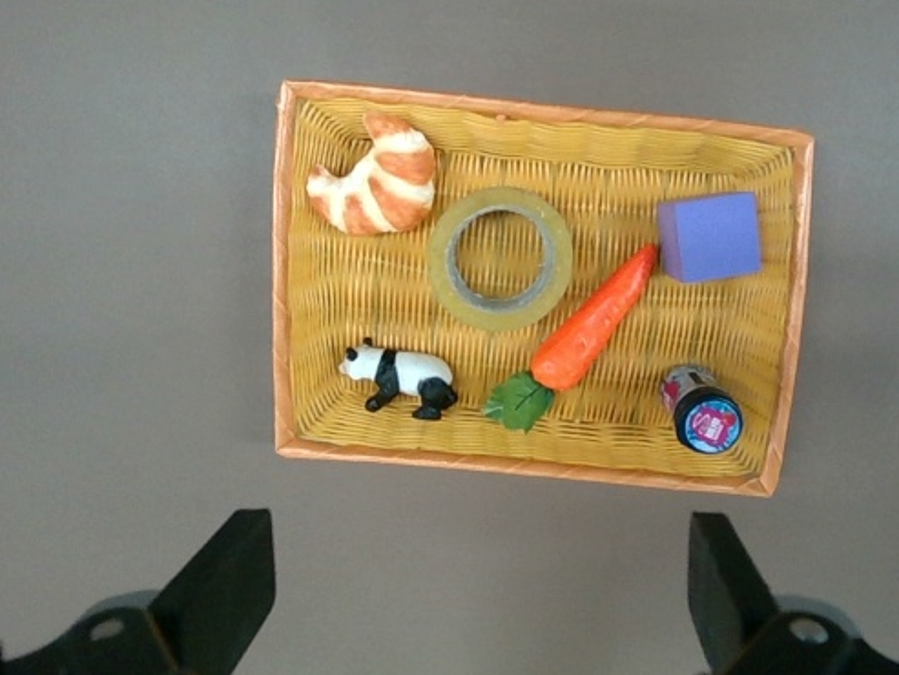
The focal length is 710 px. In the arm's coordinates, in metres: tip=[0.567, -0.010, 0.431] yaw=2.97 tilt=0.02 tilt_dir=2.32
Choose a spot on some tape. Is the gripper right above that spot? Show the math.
Tape: at (493, 314)
Where the gripper would land: (504, 317)
Offset right in the image ≈ -0.010 m
Offset up in the image ≈ 0.002 m
Image right, in the arm's axes = (cos(yaw), sin(yaw)) = (cos(2.97), sin(2.97)) = (-0.985, 0.171)
Image up, in the arm's axes = (-sin(yaw), cos(yaw)) = (-0.171, -0.985)
Move = offset right × image right + offset up × image up = -0.010 × (-0.985, 0.171) + 0.002 × (-0.171, -0.985) = (0.010, -0.004) m
New position = tip + move = (0.567, -0.010) + (0.010, -0.004) = (0.577, -0.014) m
Length of the move = √(0.010² + (-0.004)²) = 0.011 m
Lined up (within 0.02 m)? 0.011 < 0.02, so yes
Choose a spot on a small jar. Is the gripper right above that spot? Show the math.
Small jar: at (708, 416)
Where the gripper would land: (504, 317)
Offset right in the image ≈ 0.148 m
Offset up in the image ≈ -0.070 m
Image right, in the arm's axes = (cos(yaw), sin(yaw)) = (cos(2.97), sin(2.97)) = (-0.985, 0.171)
Image up, in the arm's axes = (-sin(yaw), cos(yaw)) = (-0.171, -0.985)
Move = offset right × image right + offset up × image up = 0.148 × (-0.985, 0.171) + (-0.070) × (-0.171, -0.985) = (-0.134, 0.094) m
New position = tip + move = (0.567, -0.010) + (-0.134, 0.094) = (0.433, 0.084) m
Length of the move = √((-0.134)² + 0.094²) = 0.164 m
Lined up (within 0.02 m)? 0.164 ≥ 0.02, so no
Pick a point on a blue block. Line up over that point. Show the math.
Blue block: at (708, 232)
Where the gripper would land: (504, 317)
Offset right in the image ≈ 0.151 m
Offset up in the image ≈ 0.064 m
Image right, in the arm's axes = (cos(yaw), sin(yaw)) = (cos(2.97), sin(2.97)) = (-0.985, 0.171)
Image up, in the arm's axes = (-sin(yaw), cos(yaw)) = (-0.171, -0.985)
Move = offset right × image right + offset up × image up = 0.151 × (-0.985, 0.171) + 0.064 × (-0.171, -0.985) = (-0.160, -0.037) m
New position = tip + move = (0.567, -0.010) + (-0.160, -0.037) = (0.407, -0.047) m
Length of the move = √((-0.160)² + (-0.037)²) = 0.164 m
Lined up to begin with (within 0.02 m)? 0.164 ≥ 0.02, so no
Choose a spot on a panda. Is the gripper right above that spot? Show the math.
Panda: at (416, 374)
Where the gripper would land: (504, 317)
Offset right in the image ≈ -0.072 m
Offset up in the image ≈ -0.047 m
Image right, in the arm's axes = (cos(yaw), sin(yaw)) = (cos(2.97), sin(2.97)) = (-0.985, 0.171)
Image up, in the arm's axes = (-sin(yaw), cos(yaw)) = (-0.171, -0.985)
Move = offset right × image right + offset up × image up = -0.072 × (-0.985, 0.171) + (-0.047) × (-0.171, -0.985) = (0.079, 0.034) m
New position = tip + move = (0.567, -0.010) + (0.079, 0.034) = (0.646, 0.024) m
Length of the move = √(0.079² + 0.034²) = 0.086 m
Lined up (within 0.02 m)? 0.086 ≥ 0.02, so no
